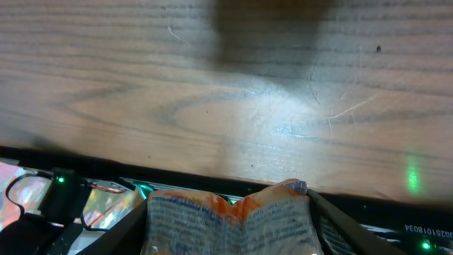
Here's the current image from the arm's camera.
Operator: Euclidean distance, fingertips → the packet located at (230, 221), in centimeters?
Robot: roughly 1.3 cm
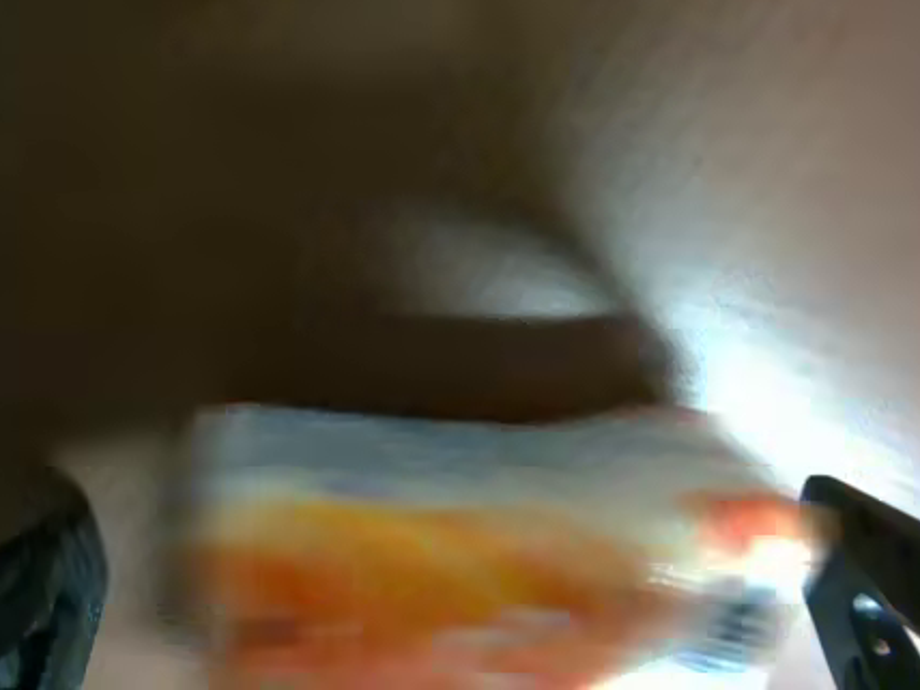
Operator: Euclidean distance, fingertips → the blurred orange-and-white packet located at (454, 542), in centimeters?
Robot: roughly 1.5 cm
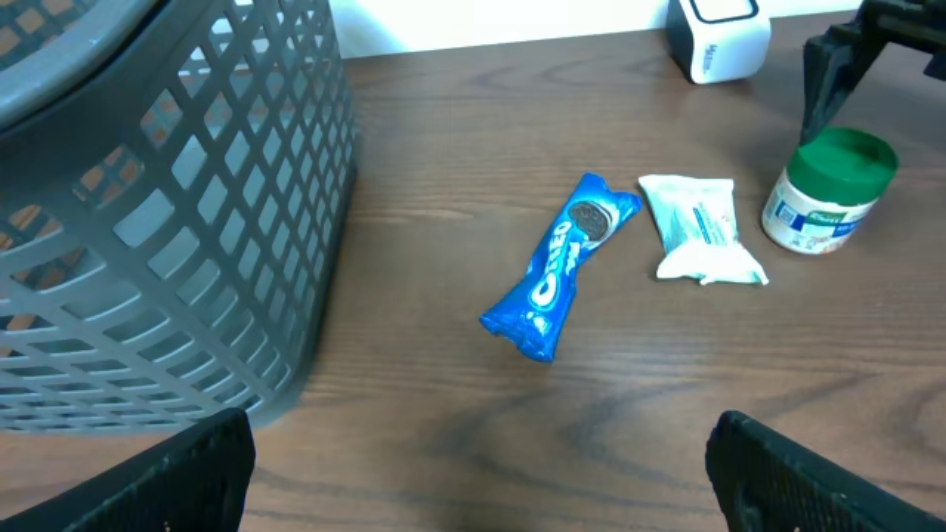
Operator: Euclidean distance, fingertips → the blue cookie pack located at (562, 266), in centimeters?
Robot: roughly 29.6 cm
